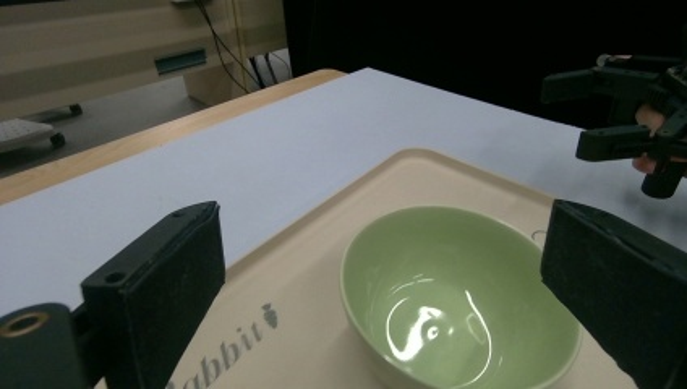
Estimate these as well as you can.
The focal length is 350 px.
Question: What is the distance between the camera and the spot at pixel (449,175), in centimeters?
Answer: 37.5 centimeters

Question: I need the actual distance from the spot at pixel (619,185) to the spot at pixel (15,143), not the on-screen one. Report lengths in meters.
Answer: 1.909 meters

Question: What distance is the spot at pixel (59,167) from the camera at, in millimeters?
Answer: 406 millimeters

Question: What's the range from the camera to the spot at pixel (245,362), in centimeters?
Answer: 21.1 centimeters

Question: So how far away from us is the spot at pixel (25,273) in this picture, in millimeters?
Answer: 262 millimeters

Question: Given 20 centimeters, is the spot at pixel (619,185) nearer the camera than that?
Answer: no

